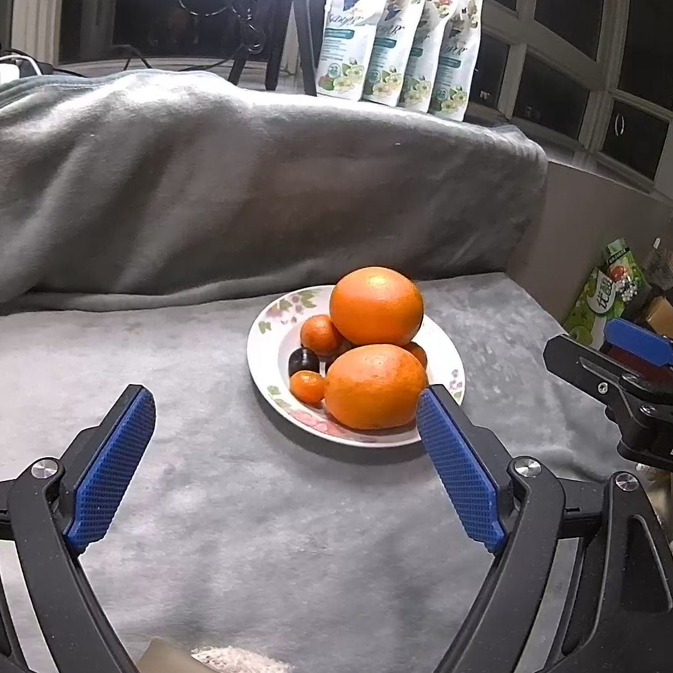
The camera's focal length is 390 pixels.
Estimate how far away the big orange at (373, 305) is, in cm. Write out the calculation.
Actual span ≈ 7.1 cm
Endpoints: (329, 305), (423, 306)
Span in the image = √((423 − 329)² + (306 − 305)²) = 94 px
Depth = focal length × actual span ÷ span in the image = 390 × 7.1 ÷ 94 = 29.5 cm
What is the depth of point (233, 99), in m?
0.298
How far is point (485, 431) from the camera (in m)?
0.089
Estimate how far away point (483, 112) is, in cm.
121.2
